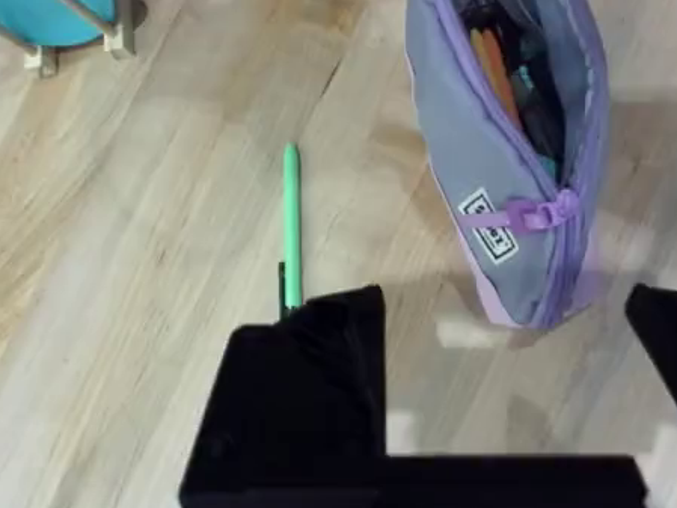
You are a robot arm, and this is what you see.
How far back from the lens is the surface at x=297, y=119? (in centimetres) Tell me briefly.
39.3 cm from the camera.
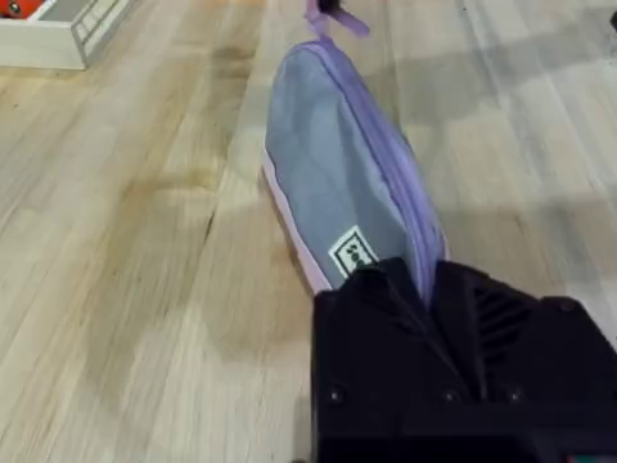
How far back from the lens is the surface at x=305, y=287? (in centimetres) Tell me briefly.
28.5 cm from the camera.
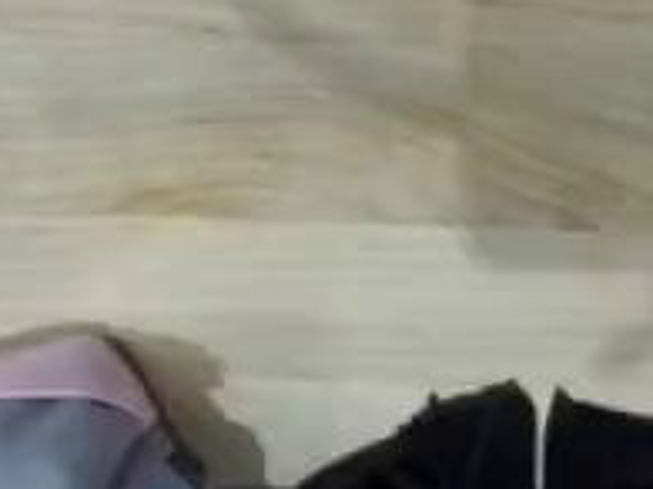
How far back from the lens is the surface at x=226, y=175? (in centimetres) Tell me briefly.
30.9 cm from the camera.
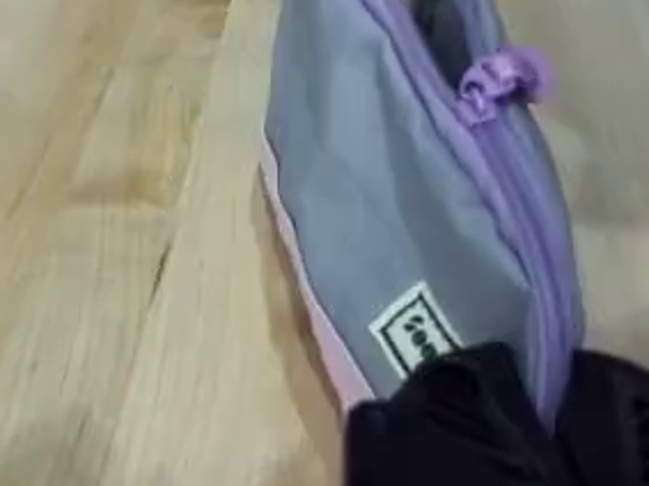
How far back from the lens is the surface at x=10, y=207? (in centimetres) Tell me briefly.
33.7 cm from the camera.
